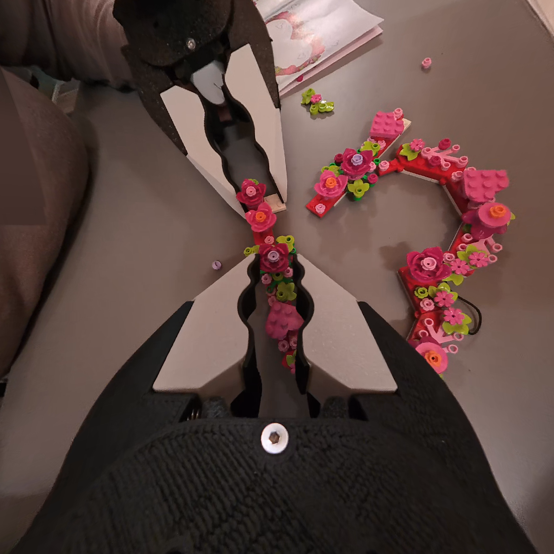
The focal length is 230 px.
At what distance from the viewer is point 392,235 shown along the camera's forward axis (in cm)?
17.4

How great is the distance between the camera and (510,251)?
153 millimetres

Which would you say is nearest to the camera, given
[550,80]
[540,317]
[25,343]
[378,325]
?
[378,325]

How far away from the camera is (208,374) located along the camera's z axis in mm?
67

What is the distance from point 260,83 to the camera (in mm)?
160

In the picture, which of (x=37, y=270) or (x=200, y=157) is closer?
(x=200, y=157)

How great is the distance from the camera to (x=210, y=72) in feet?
0.566

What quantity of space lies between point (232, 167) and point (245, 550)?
0.246m

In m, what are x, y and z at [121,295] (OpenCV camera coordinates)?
(-0.143, 0.016, 0.212)

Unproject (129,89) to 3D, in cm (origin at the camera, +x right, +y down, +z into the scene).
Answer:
(-19.0, -24.3, 30.1)

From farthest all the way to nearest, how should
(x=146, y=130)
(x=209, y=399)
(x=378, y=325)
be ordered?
1. (x=146, y=130)
2. (x=378, y=325)
3. (x=209, y=399)

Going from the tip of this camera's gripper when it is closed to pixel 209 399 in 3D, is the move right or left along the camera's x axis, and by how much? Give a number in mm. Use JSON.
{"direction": "left", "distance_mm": 18}

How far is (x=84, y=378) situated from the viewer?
0.196 m

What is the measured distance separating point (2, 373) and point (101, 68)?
1.097ft

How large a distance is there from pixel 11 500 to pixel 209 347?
0.842 ft

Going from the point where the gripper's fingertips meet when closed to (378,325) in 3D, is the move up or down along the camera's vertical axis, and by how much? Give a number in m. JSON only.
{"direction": "down", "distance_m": 0.031}

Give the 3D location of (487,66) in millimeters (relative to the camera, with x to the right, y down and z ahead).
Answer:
(177, -178, 196)

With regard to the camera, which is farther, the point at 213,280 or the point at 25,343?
the point at 25,343

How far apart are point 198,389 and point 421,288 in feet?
0.459

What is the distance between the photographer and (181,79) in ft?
0.530

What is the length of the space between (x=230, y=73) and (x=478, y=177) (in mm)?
180

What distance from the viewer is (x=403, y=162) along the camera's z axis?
0.178m

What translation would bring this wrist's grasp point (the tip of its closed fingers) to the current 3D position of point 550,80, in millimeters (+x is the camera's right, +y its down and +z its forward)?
(212, -139, 27)

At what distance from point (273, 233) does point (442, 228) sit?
12.5 centimetres

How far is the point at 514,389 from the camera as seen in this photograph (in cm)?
13.3

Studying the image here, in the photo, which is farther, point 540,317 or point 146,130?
point 146,130

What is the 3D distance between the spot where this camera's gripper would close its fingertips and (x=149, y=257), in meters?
0.135
